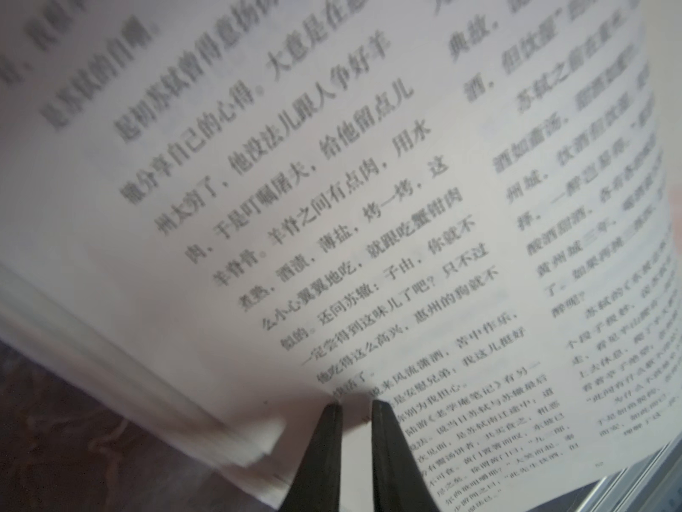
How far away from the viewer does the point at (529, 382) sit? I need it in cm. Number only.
9.8

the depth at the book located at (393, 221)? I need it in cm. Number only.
6.8

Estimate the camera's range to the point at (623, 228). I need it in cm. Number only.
7.5

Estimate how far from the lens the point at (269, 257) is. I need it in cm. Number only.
7.1

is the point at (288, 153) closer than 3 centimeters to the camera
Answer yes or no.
no

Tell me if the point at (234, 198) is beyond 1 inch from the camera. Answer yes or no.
yes

